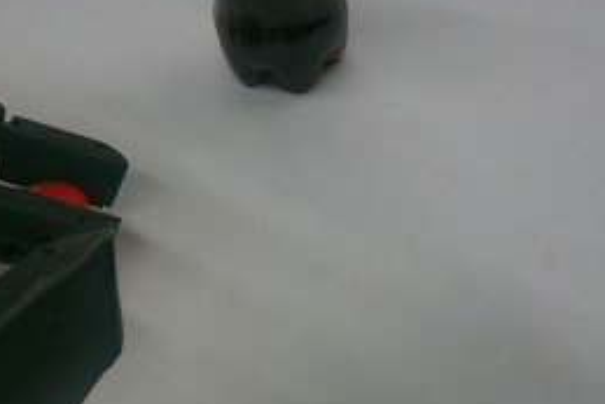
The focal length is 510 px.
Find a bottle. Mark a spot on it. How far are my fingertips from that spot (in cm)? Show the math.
Where the fingertips would meet: pixel (357, 244), depth ~ 11.2 cm
Bottle: pixel (279, 10), depth ~ 20.7 cm
Ahead = object depth - fingertip depth = 20.7 - 11.2 = 9.5 cm
Right of the fingertips ~ -2.4 cm
Down from the fingertips ~ -9.0 cm
Total distance = sqrt(ahead**2 + right**2 + down**2) = sqrt(9.5**2 + (-2.4)**2 + (-9.0)**2) = 13.3 cm
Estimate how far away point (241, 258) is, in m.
0.19
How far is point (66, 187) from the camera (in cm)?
18.0
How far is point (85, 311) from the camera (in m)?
0.08
